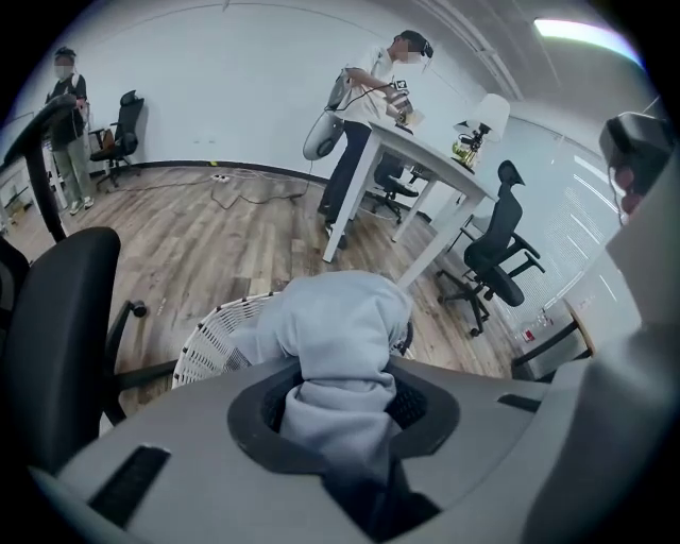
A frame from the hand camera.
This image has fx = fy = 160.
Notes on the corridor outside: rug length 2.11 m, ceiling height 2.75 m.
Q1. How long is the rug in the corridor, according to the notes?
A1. The notes give the corridor rug's length as 2.11 m.

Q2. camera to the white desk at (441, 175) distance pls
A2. 54 cm

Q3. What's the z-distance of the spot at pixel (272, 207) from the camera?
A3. 122 cm

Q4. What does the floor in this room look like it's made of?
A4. Wood or wood-look planks

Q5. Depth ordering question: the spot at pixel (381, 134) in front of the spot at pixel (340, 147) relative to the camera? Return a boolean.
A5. true

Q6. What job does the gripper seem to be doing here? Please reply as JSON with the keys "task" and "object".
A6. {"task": "moving cloth into or out of a basket", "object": "light grey-blue cloth"}

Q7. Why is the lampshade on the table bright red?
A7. It isn't red; it's white.

